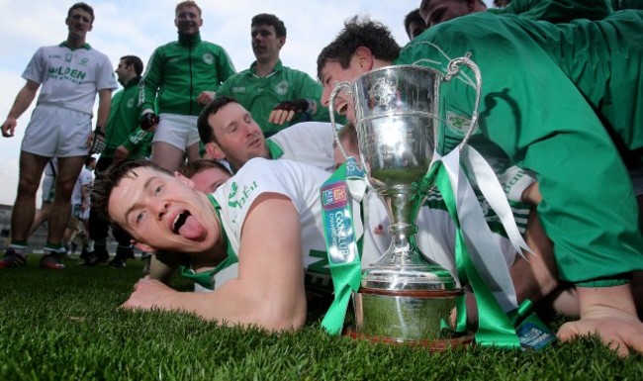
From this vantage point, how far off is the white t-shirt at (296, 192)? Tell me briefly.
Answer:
Relative to the camera, the white t-shirt at (296, 192) sits at a depth of 1.52 m.
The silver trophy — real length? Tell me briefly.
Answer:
Judging from the image, the silver trophy is about 0.50 m long.
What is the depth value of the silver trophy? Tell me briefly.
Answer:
Seen from the camera, the silver trophy lies at a depth of 1.24 m.
